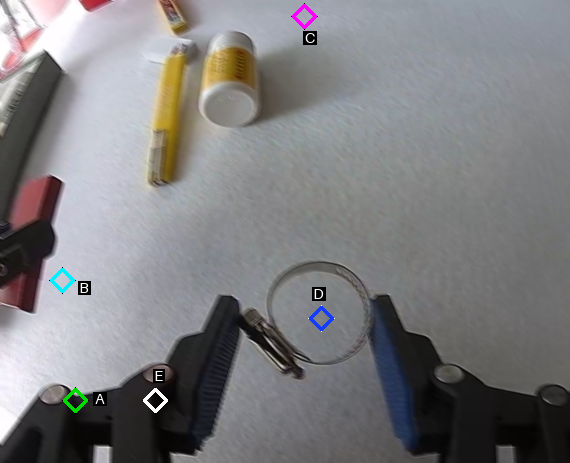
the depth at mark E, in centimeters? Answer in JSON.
{"result_cm": 7.1}
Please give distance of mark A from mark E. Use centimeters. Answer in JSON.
{"result_cm": 2.3}
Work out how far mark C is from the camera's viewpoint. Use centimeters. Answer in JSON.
{"result_cm": 25.0}
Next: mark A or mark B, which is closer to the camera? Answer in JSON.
{"result": "mark A"}
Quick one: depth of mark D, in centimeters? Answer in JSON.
{"result_cm": 15.9}
